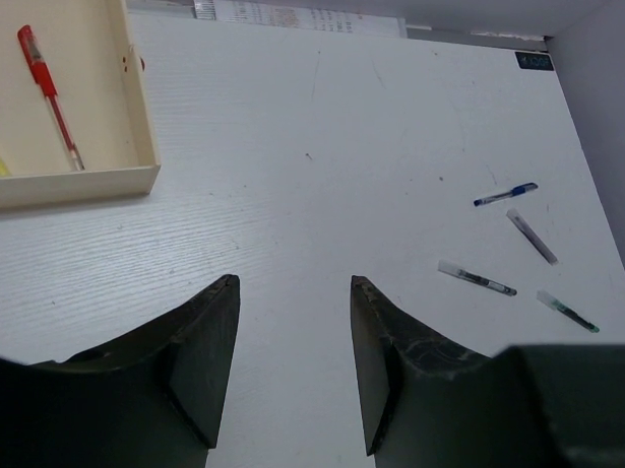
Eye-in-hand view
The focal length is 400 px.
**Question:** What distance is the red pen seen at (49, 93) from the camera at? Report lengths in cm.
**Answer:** 34.5 centimeters.

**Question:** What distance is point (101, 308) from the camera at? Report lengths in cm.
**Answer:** 33.5 centimeters.

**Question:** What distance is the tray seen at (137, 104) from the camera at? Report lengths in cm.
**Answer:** 33.9 centimeters.

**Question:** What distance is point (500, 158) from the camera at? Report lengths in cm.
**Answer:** 62.5 centimeters.

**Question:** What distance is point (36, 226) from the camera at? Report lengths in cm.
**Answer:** 32.6 centimeters.

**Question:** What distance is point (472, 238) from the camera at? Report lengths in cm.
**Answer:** 55.8 centimeters.

